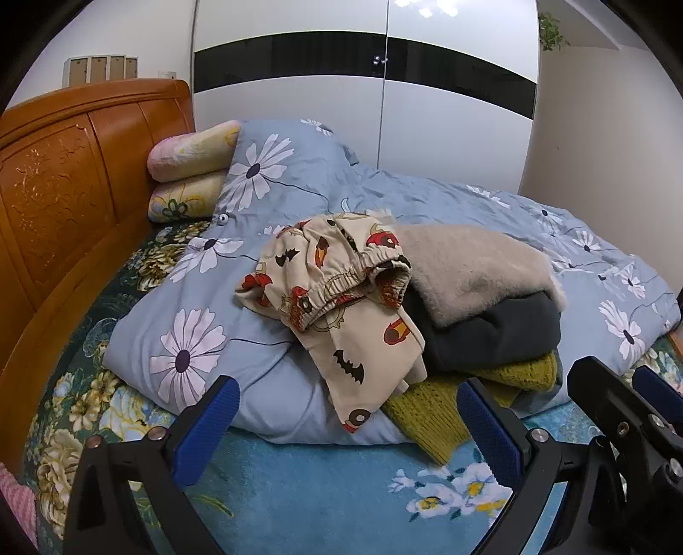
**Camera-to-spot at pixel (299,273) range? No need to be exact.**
29 centimetres.

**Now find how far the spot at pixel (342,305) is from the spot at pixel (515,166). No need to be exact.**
164 centimetres.

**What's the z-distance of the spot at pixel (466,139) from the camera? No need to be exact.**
115 centimetres.

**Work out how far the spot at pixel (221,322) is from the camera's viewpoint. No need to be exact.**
32 centimetres.

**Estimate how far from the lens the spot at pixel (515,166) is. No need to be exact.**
122 centimetres.

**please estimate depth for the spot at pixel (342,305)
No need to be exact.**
27 centimetres.

